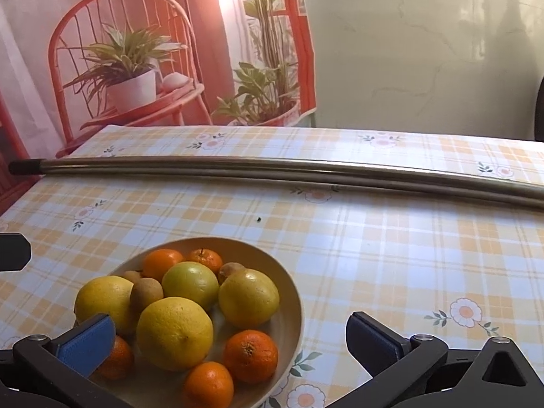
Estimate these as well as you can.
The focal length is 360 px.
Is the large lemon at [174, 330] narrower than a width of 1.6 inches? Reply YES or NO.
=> NO
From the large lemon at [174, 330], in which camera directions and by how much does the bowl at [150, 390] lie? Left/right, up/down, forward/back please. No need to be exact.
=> 1 inch left / 2 inches down / 1 inch forward
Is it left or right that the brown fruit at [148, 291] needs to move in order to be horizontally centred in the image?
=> Right
